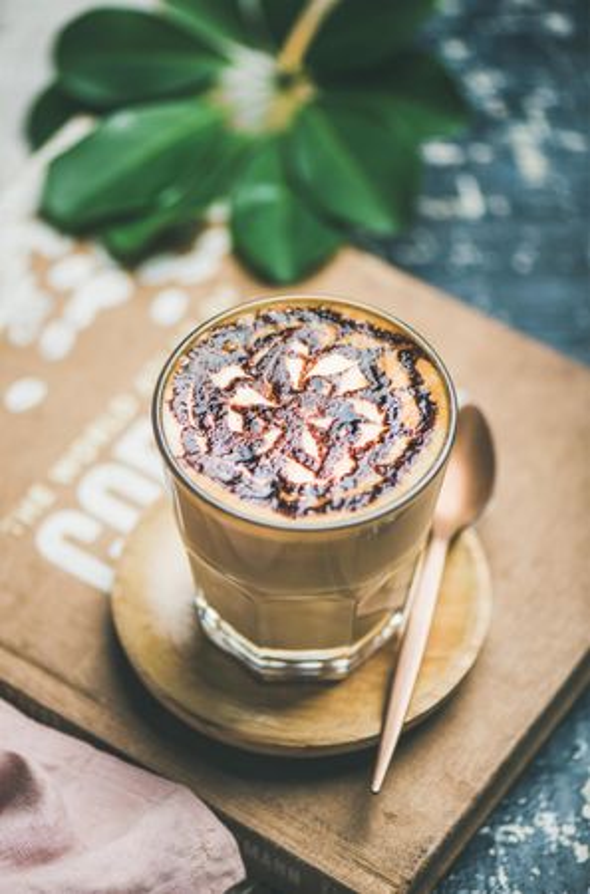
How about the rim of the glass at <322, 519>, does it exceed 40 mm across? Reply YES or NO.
YES.

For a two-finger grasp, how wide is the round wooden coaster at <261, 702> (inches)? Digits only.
4.1

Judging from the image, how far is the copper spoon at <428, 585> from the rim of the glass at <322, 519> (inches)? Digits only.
3.2

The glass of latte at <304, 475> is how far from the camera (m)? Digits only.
0.496

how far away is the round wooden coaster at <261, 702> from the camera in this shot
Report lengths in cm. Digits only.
52.8

